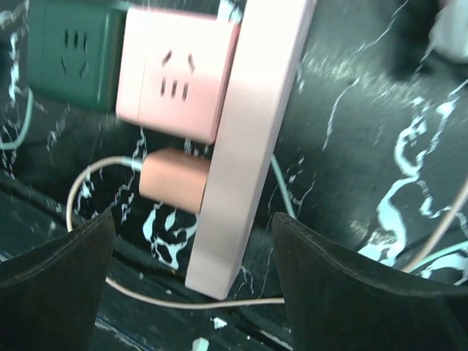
<question>If this photo were rotated a quarter turn counterclockwise, would the socket strip end up below or above the green adapter?</question>
<answer>Above</answer>
<question>Which side of centre would the green adapter appear on in a copy of this photo wrongly mirrored left-to-right twice, right or left?</question>
<answer>Left</answer>
<question>If a divider were set up midway between the pink cube seen at (179, 44) and the socket strip, which compartment would the socket strip end up in, from the camera's view: left or right?</question>
<answer>Right</answer>
